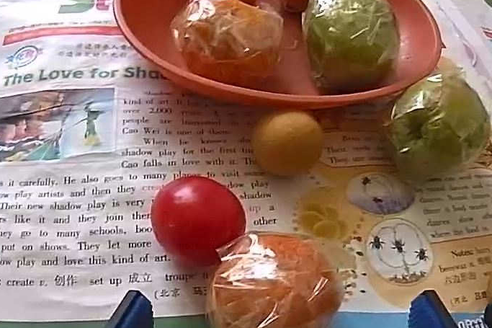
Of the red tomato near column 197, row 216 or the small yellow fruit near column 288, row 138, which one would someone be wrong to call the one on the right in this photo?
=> the red tomato
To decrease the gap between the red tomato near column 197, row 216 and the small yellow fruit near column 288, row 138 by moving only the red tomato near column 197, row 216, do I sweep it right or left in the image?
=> right
